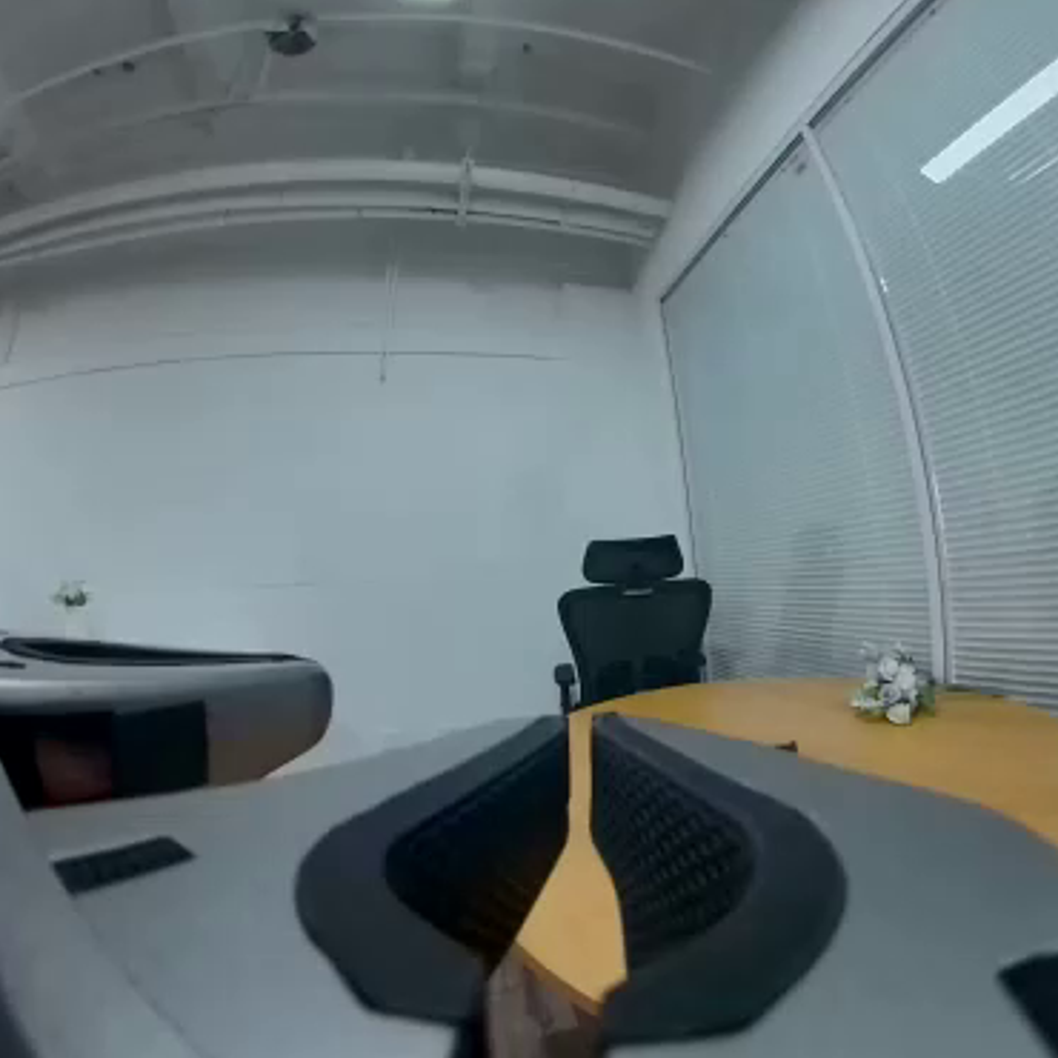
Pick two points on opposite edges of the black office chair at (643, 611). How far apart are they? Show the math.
True size ≈ 48.7 cm
Opposite edges: (564, 628), (710, 598)
Apparent size = √((710 − 564)² + (628 − 598)²) = 149 px
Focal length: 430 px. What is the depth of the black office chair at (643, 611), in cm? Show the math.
Distance = focal length × true size ÷ apparent size = 430 × 48.7 ÷ 149 = 140.5 cm
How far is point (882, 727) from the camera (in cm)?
61.6
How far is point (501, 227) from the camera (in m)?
2.17
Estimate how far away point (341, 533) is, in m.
1.68
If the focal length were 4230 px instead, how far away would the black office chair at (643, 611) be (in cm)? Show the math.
Distance = focal length × true size ÷ apparent size = 4230 × 48.7 ÷ 149 = 1382.6 cm
